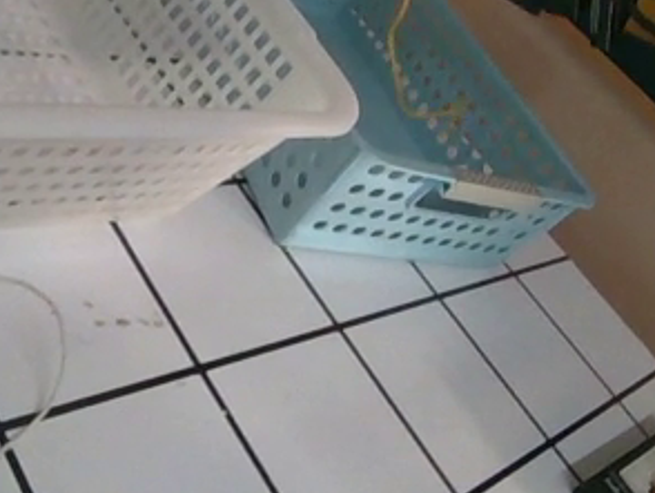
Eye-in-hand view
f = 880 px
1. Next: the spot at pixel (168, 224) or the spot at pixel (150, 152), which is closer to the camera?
the spot at pixel (150, 152)
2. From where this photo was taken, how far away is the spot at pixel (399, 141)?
63.9 cm
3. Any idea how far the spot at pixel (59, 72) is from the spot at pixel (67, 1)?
5.5 cm
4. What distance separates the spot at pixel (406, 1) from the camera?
66.7 cm
